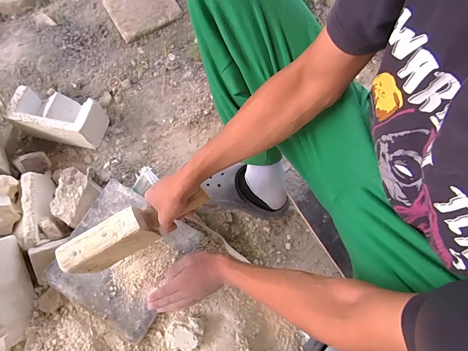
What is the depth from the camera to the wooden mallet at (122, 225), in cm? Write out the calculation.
Opposite edges: (60, 268), (204, 191)
True size across the view ≈ 28.9 cm
Size in the image = √((204 − 60)² + (268 − 191)²) = 163 px
Focal length ≈ 280 px
Distance from the camera = focal length × true size ÷ size in the image = 280 × 28.9 ÷ 163 = 49.6 cm
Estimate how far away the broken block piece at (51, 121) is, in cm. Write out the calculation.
Opposite edges: (8, 105), (108, 126)
True size across the view ≈ 26.7 cm
Size in the image = √((108 − 8)² + (126 − 105)²) = 102 px
Distance from the camera = focal length × true size ÷ size in the image = 280 × 26.7 ÷ 102 = 73.3 cm
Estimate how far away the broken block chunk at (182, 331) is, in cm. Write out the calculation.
Opposite edges: (164, 333), (203, 333)
True size across the view ≈ 7.5 cm
Size in the image = 203 − 164 = 39 px
Distance from the camera = focal length × true size ÷ size in the image = 280 × 7.5 ÷ 39 = 53.8 cm
